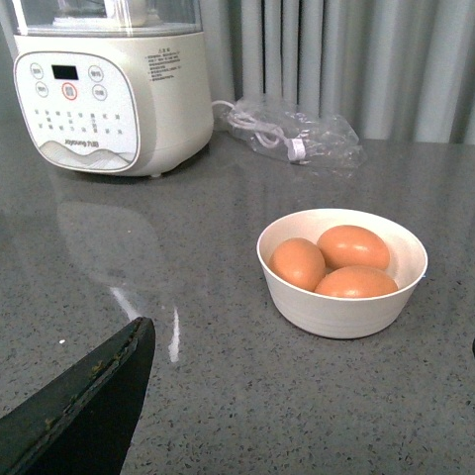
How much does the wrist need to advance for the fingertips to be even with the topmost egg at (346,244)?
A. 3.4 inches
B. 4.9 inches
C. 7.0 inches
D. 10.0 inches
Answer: C
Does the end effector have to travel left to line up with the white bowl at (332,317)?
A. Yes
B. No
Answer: B
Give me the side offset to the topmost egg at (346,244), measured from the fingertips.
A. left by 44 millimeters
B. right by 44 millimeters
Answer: B
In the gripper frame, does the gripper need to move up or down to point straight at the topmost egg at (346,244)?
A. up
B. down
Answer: B
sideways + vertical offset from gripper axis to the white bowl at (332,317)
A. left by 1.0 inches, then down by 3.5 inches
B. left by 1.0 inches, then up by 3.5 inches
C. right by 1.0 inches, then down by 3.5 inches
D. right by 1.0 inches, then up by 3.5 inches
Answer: C
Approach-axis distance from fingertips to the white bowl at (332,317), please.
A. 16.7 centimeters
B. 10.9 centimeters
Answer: B
